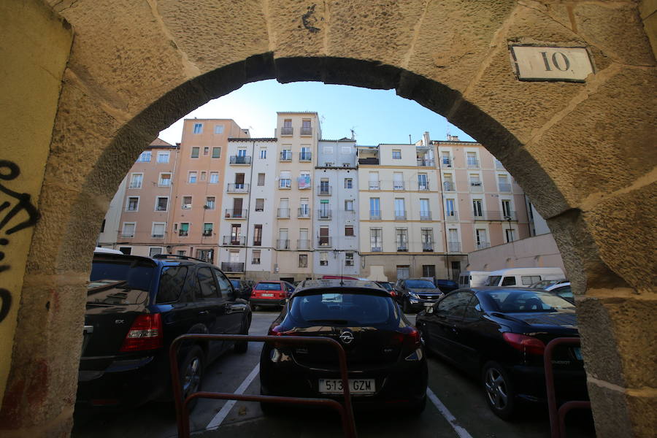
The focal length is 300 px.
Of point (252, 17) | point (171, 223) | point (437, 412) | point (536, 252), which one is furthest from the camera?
point (171, 223)

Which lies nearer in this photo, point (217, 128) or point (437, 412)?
point (437, 412)

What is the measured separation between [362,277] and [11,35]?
28855mm

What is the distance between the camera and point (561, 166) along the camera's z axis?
140 centimetres

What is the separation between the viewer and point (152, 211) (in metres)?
30.5

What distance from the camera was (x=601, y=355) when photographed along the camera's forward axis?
1.31 meters

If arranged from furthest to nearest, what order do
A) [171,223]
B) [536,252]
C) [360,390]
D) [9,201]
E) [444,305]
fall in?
1. [171,223]
2. [536,252]
3. [444,305]
4. [360,390]
5. [9,201]

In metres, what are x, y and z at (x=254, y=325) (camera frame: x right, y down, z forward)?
(-2.24, 3.23, 8.97)

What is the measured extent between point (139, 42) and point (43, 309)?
1.40 meters

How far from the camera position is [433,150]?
32438 mm

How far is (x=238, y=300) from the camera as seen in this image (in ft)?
18.1

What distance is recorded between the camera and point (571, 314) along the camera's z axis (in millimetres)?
3605

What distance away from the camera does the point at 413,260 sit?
2908cm

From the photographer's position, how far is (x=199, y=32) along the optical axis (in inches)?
63.0

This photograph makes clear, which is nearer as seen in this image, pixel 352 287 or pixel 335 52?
pixel 335 52

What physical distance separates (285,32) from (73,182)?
1.31 metres

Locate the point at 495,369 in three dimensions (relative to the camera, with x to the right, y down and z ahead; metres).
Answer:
(1.88, 1.70, 3.35)

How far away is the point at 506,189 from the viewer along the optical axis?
1209 inches

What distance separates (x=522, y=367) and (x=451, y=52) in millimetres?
3049

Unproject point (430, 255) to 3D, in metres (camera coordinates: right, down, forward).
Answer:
(10.01, 3.62, 29.20)

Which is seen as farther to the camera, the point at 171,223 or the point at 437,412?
the point at 171,223

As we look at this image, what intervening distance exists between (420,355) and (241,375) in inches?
114

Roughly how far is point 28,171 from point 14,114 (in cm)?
25
